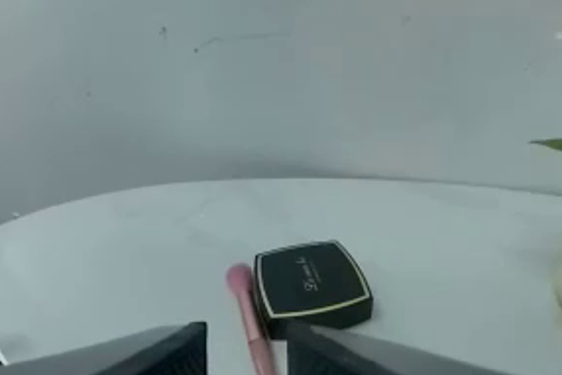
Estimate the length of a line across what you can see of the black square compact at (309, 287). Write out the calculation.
Actual span ≈ 6.8 cm
Edges: (254, 296), (367, 279)
Apparent span = √((367 − 254)² + (296 − 279)²) = 114 px
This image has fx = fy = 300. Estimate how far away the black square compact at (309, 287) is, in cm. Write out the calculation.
Depth = focal length × actual span / apparent span = 300 × 6.8 / 114 = 17.9 cm
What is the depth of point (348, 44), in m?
0.288
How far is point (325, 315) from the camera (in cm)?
14.9
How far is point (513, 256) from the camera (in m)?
0.172
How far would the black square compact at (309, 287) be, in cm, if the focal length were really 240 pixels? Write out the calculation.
Depth = focal length × actual span / apparent span = 240 × 6.8 / 114 = 14.3 cm
